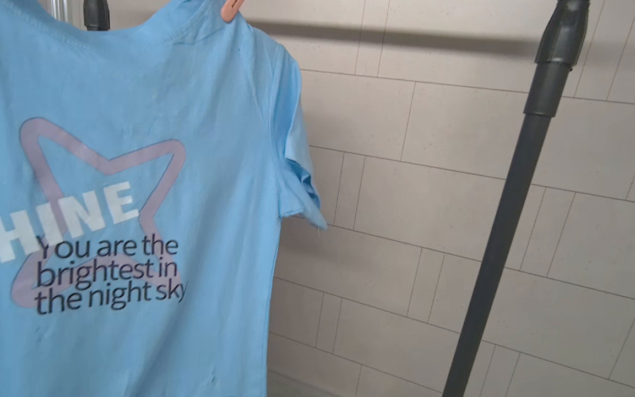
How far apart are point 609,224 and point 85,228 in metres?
0.68

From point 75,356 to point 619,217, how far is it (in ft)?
2.31

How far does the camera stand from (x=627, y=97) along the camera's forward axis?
0.54m

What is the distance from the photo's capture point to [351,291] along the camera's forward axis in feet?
2.29

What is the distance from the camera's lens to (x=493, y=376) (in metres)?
0.66

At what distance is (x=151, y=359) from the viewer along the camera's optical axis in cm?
34.7

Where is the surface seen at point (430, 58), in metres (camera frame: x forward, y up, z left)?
(0.583, 0.197, -0.168)

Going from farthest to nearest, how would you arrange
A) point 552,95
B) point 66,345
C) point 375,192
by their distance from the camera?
point 375,192, point 552,95, point 66,345

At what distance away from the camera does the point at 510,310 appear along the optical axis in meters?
0.64

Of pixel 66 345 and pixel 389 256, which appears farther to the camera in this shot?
pixel 389 256

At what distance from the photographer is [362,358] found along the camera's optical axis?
2.362 ft

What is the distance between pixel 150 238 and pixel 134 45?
0.17 meters

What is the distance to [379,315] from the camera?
69.4cm

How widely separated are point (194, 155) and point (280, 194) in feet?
0.34

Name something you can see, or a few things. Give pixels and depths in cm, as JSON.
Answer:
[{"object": "light blue t-shirt", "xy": [5, 145], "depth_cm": 25.8}]

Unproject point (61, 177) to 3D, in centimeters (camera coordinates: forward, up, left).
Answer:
(29.0, 1.6, 21.2)

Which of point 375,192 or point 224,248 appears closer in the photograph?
point 224,248

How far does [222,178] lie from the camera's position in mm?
392
